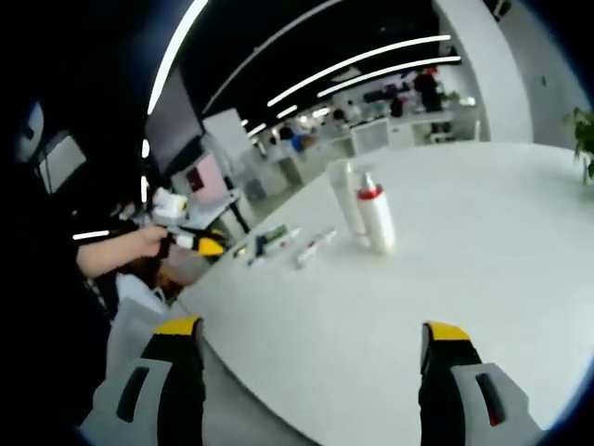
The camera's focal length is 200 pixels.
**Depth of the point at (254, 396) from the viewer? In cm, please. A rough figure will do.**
About 22 cm.

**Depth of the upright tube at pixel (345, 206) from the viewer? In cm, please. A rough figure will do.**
About 37 cm.

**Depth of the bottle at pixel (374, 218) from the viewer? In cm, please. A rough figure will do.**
About 32 cm.

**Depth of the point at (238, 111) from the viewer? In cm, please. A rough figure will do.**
About 462 cm.

